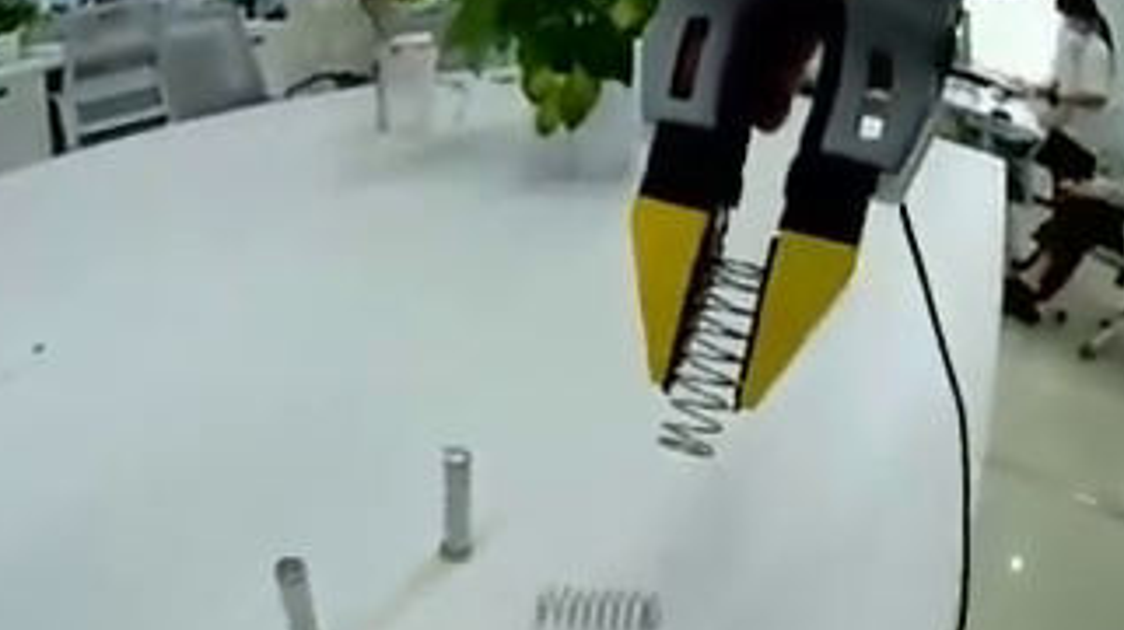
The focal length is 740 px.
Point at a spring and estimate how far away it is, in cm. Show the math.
Position in the image: (565, 603)
Endpoints: (537, 608), (659, 614)
Size in the image = √((659 − 537)² + (614 − 608)²) = 122 px
Actual size ≈ 5.5 cm
Depth = focal length × actual size ÷ size in the image = 740 × 5.5 ÷ 122 = 33.4 cm
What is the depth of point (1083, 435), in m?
2.07
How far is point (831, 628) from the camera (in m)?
0.32
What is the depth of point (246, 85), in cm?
230.5
